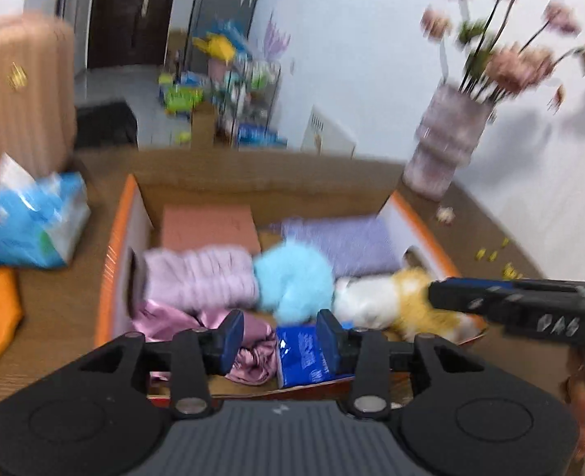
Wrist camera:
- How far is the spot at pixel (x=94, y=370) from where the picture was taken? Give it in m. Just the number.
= 0.070
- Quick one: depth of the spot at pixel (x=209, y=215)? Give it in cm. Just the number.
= 31.9
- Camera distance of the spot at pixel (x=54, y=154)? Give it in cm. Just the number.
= 29.3
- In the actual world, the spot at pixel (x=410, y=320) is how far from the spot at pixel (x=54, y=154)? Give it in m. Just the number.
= 0.455
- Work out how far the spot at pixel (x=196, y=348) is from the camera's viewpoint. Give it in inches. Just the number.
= 3.4
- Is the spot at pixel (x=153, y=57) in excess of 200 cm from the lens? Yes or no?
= Yes.
